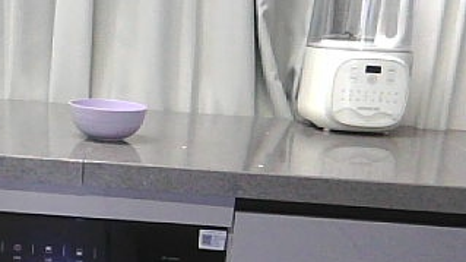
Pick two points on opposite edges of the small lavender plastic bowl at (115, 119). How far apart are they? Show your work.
Real size ~ 11.5 cm
Endpoints: (73, 119), (143, 119)
Size in pixels = 143 - 73 = 70 px
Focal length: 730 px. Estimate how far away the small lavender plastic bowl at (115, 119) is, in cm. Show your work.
Depth = focal length * real size / size in pixels = 730 * 11.5 / 70 = 119.9 cm
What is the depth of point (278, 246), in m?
1.095
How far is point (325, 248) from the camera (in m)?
1.091
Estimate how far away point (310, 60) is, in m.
1.531
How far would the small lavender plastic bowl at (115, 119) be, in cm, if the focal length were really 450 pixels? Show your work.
Depth = focal length * real size / size in pixels = 450 * 11.5 / 70 = 73.9 cm
